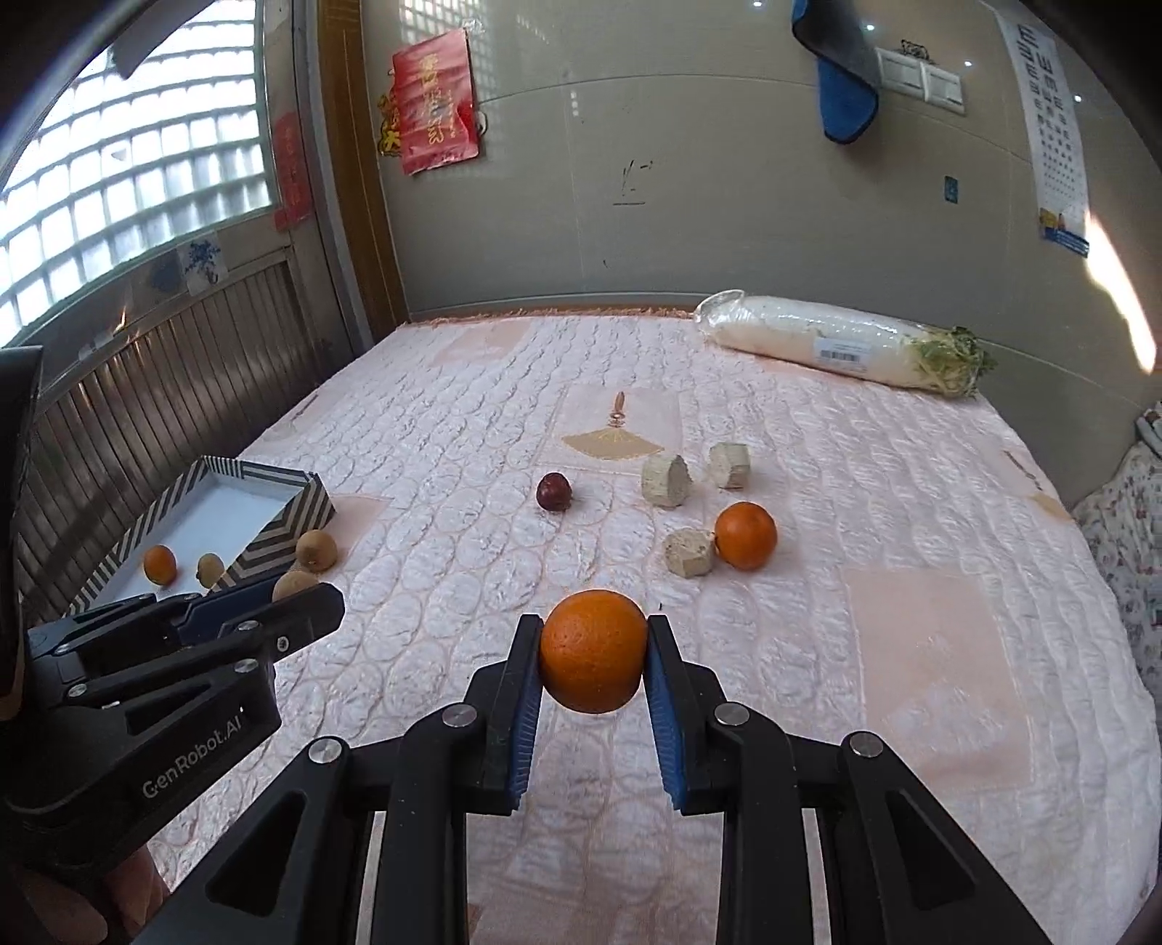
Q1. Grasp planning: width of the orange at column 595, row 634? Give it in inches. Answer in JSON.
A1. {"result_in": 1.0}

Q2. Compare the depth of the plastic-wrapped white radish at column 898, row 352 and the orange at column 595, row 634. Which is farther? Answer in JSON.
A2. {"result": "plastic-wrapped white radish"}

